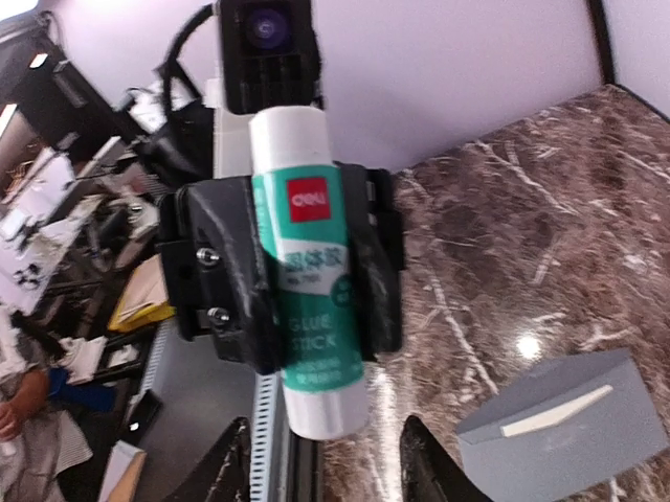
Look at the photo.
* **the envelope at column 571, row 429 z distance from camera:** 28.0 centimeters.
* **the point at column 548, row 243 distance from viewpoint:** 43.5 centimeters.
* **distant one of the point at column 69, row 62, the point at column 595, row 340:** The point at column 69, row 62.
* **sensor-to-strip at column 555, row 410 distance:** 30.3 centimeters.
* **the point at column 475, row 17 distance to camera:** 53.6 centimeters.
